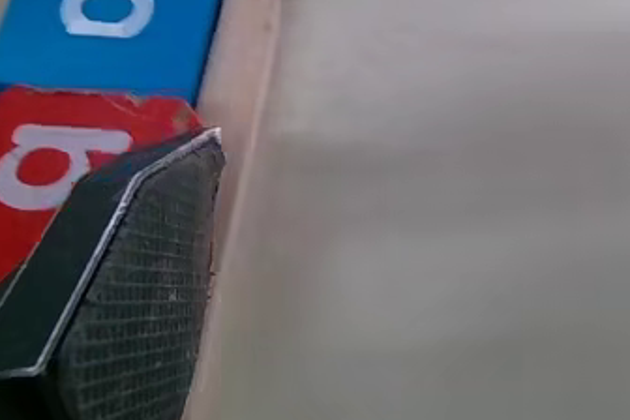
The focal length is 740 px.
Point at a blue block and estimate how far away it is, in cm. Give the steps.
Pixel: (111, 10)
Edges: (7, 5), (215, 23)
Size in the image = √((215 - 7)² + (23 - 5)²) = 209 px
True size ≈ 3.4 cm
Distance from the camera = focal length × true size / size in the image = 740 × 3.4 / 209 = 12.0 cm
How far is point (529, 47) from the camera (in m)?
0.137
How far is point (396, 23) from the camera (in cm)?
13.6
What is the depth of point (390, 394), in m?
0.106
